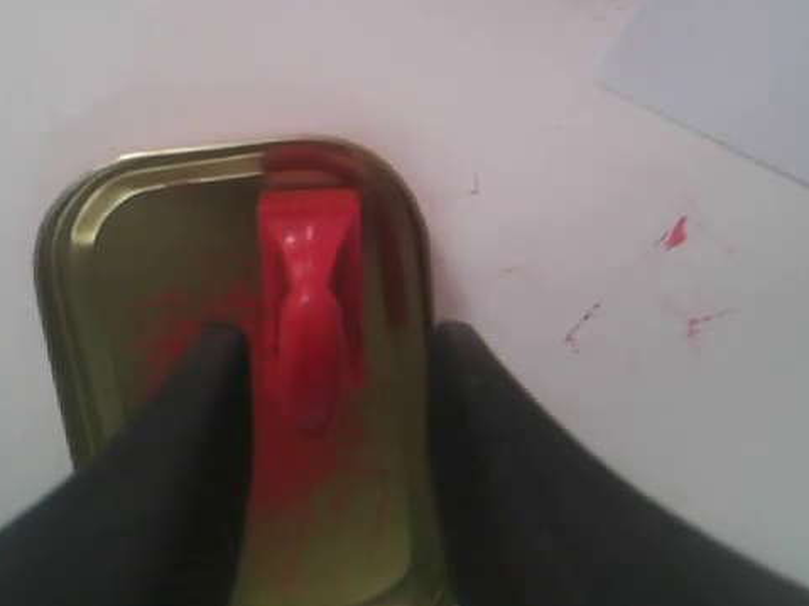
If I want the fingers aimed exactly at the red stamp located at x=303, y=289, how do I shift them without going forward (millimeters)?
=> 5 mm left and 3 mm up.
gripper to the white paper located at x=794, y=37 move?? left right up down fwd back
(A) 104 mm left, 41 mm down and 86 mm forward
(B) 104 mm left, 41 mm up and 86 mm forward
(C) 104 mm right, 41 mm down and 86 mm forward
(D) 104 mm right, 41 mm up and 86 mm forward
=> (D) 104 mm right, 41 mm up and 86 mm forward
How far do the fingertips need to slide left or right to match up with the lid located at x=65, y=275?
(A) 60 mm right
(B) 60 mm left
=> (B) 60 mm left
